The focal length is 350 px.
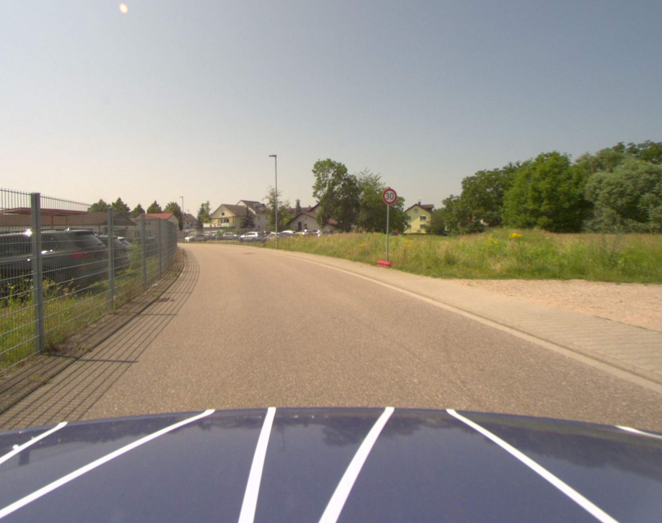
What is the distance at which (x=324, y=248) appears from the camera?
68.1 ft

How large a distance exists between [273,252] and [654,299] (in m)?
19.7

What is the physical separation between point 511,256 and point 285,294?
6.78 m

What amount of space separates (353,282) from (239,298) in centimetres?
380

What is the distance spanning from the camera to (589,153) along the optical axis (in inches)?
2160

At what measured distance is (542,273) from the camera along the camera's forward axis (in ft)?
33.7

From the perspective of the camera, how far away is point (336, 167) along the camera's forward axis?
6893 cm

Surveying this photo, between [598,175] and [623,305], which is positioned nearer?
[623,305]

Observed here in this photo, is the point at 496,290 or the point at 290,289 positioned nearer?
the point at 496,290

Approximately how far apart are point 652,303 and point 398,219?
2551 inches

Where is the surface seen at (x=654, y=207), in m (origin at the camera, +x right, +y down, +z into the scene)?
(33.79, -5.98, 43.63)

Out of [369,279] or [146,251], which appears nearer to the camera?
[146,251]

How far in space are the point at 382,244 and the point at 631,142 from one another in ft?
182

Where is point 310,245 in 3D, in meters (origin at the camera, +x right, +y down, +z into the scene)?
(-1.56, -1.10, 22.94)

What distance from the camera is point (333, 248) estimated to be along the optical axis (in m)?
20.4

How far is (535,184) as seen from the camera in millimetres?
47556

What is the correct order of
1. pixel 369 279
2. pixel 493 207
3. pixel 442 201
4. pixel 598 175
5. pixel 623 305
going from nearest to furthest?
pixel 623 305
pixel 369 279
pixel 598 175
pixel 493 207
pixel 442 201

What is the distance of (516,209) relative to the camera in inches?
1947

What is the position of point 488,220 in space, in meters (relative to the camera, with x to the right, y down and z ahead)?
(25.95, -7.26, 65.10)

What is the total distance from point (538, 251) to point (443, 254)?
112 inches

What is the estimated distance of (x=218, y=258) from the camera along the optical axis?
833 inches

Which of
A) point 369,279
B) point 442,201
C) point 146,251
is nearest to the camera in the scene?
point 146,251

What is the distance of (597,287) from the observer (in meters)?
9.88
